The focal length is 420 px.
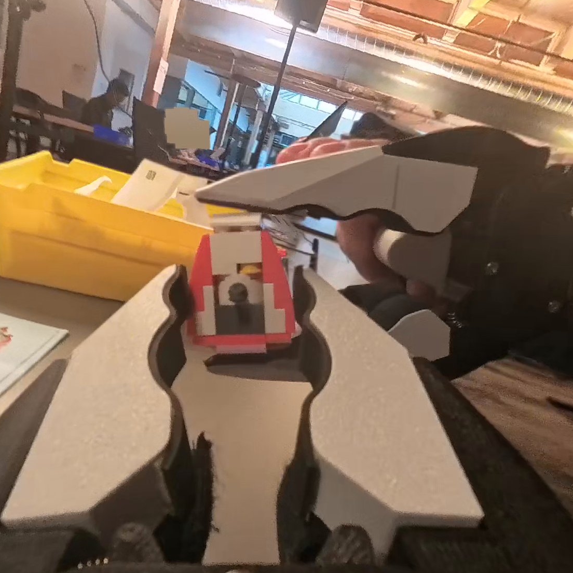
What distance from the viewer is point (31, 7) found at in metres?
0.70

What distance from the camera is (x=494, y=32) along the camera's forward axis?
5.50 meters

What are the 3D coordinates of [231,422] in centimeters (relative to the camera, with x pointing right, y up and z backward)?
(-4.1, -9.9, -29.0)

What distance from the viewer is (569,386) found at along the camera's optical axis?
12.095ft

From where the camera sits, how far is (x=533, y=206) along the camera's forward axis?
0.575 ft

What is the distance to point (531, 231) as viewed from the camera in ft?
0.58

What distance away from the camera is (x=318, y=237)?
1666 millimetres

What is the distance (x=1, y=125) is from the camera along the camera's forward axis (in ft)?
2.42

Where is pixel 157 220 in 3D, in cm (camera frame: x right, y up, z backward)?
(-12.6, 6.0, -39.1)

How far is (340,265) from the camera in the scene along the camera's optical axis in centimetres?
114.5

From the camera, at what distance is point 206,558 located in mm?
180
